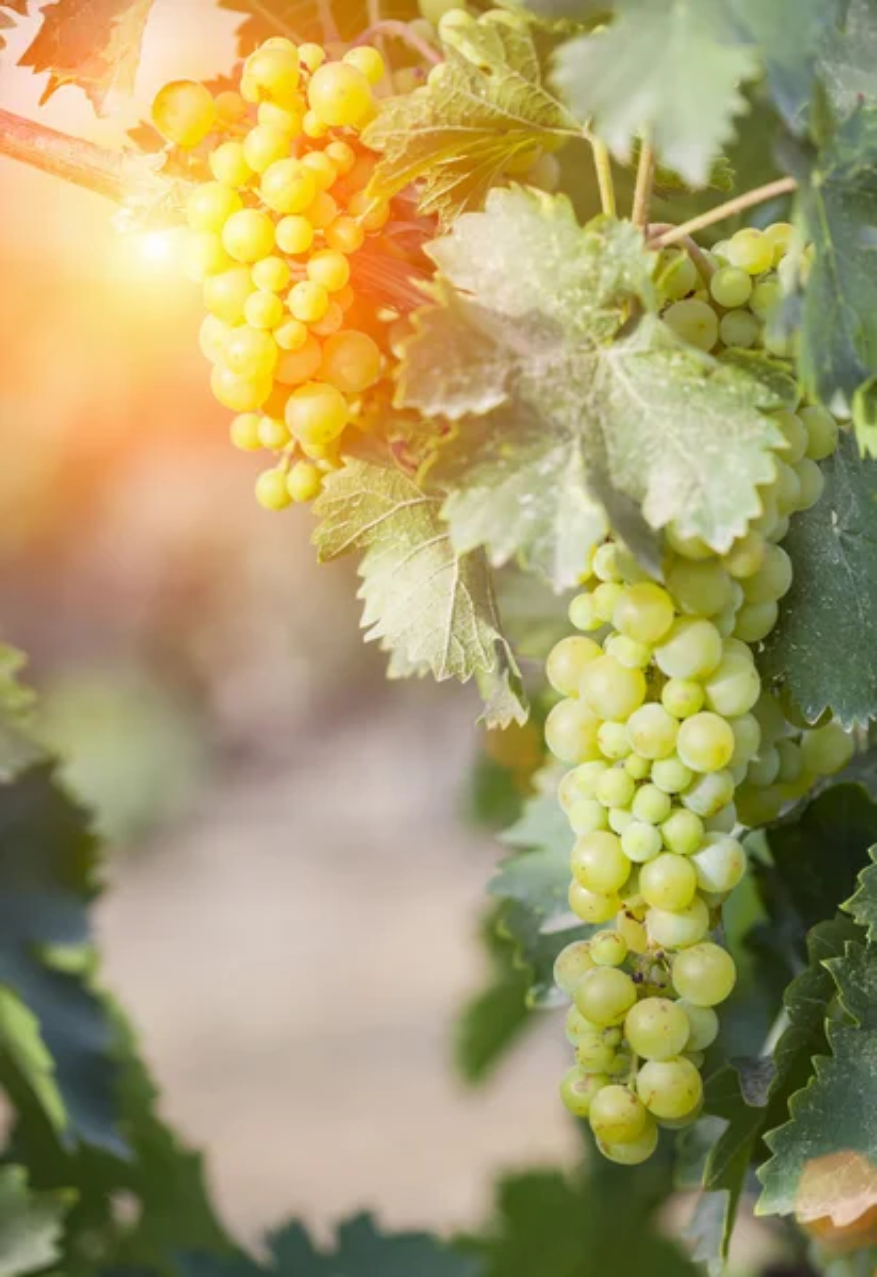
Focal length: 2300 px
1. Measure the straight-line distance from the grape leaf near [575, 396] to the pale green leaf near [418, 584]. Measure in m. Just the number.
0.099
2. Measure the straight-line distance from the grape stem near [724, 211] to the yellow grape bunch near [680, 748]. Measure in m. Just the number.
0.139
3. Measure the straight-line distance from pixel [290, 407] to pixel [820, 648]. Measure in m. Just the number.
0.159
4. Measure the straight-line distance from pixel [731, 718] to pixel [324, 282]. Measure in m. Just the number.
0.158
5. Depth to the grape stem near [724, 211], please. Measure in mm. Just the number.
575
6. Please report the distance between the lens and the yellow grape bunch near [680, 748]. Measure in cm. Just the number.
60.4
